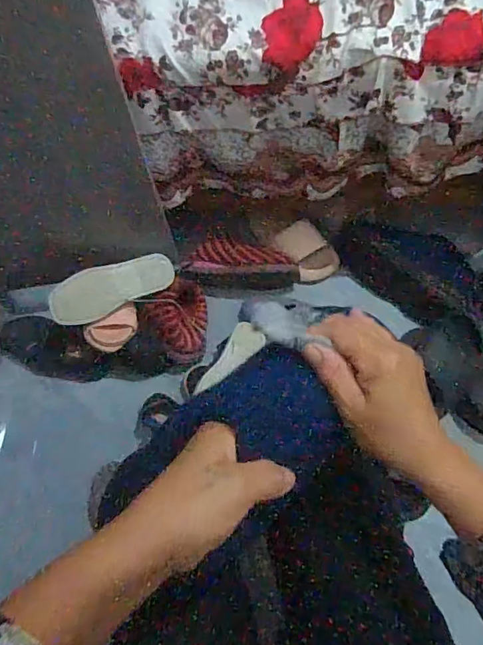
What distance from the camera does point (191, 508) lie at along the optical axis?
278mm

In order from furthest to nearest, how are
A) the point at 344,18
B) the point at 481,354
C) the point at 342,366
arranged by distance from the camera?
the point at 481,354 → the point at 344,18 → the point at 342,366

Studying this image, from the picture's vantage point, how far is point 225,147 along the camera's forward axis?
75.8cm

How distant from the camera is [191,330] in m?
0.928

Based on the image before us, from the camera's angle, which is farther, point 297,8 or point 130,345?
point 130,345

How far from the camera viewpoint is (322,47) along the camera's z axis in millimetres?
633

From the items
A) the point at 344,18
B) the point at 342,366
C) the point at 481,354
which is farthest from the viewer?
the point at 481,354

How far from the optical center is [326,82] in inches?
25.74

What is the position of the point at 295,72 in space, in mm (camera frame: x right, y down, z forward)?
(73, -334, 649)

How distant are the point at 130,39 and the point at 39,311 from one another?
0.454 metres

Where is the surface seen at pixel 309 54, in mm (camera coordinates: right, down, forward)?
(90, -352, 637)

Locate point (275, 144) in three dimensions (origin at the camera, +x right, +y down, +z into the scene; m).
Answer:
(0.054, -0.281, 0.766)

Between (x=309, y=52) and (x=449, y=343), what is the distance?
0.567 metres

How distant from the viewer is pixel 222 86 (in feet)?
2.199

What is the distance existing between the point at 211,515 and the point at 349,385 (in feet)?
0.416

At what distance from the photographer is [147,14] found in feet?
2.132

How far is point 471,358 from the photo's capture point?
2.918ft

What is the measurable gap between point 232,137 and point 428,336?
1.700 feet

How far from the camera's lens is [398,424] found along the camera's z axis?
13.05 inches

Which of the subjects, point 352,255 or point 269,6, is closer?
point 269,6

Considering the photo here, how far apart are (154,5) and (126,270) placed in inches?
16.39

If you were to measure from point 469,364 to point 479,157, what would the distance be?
36.2 cm
